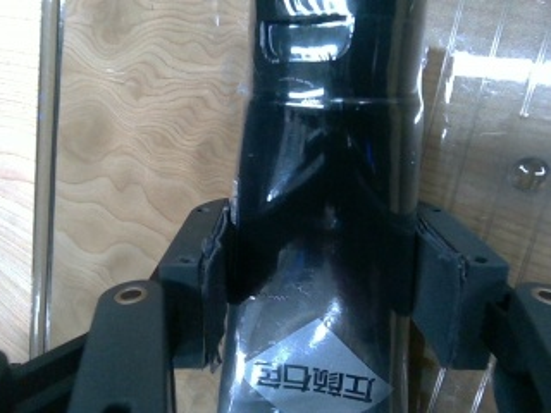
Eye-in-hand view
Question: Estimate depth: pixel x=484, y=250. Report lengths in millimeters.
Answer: 72 millimeters

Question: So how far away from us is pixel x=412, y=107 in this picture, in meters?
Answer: 0.077 meters

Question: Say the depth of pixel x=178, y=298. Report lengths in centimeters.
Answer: 7.1 centimeters

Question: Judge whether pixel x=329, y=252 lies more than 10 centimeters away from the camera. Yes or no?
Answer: no

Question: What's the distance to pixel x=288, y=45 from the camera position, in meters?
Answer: 0.075 meters

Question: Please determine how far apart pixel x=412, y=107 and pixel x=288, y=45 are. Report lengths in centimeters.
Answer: 2.8 centimeters

